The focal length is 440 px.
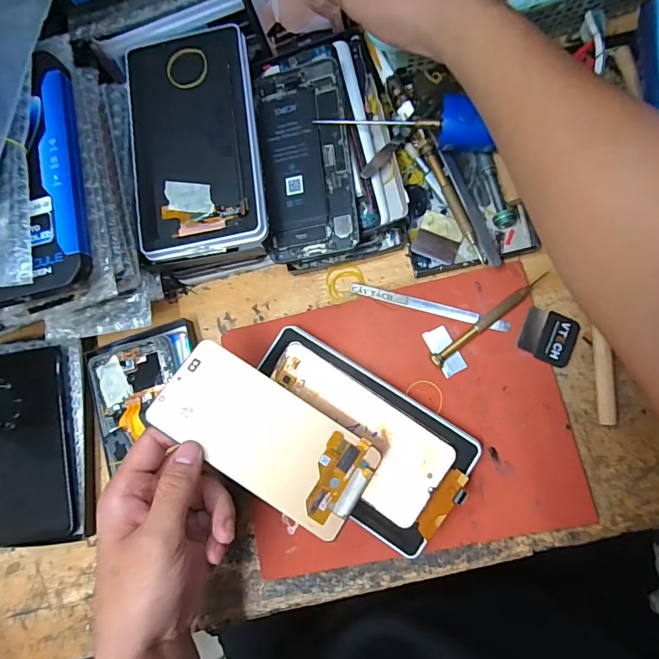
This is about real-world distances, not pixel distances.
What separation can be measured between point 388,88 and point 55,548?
0.48 metres

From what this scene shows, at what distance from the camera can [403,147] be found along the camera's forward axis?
0.37 meters

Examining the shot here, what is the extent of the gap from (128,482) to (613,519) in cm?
33.8

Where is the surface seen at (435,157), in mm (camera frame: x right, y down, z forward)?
(86, -137, 357)

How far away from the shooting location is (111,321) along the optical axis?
0.36m

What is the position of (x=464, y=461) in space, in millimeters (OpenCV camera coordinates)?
(100, 98, 314)

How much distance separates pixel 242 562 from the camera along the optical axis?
34.8 cm

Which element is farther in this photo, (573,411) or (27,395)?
(27,395)

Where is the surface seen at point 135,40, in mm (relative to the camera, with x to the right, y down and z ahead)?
(-156, -233, 370)

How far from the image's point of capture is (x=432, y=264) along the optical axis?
360mm

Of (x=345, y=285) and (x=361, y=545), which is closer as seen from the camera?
(x=361, y=545)

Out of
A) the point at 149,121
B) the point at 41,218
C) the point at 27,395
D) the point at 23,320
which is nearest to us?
the point at 41,218

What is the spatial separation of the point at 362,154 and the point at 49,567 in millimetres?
435

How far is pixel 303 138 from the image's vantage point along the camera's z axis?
0.36 metres

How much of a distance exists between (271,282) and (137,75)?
19.5 centimetres

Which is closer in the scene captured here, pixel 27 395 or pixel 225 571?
pixel 225 571

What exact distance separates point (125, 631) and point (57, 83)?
33.8 cm

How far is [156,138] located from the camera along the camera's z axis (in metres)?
0.36

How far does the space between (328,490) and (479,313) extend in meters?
0.18

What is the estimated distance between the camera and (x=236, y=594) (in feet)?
1.14

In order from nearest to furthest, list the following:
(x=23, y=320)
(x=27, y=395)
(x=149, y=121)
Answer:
(x=23, y=320), (x=149, y=121), (x=27, y=395)

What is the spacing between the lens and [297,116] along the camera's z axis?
1.197 ft

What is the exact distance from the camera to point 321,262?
380 millimetres
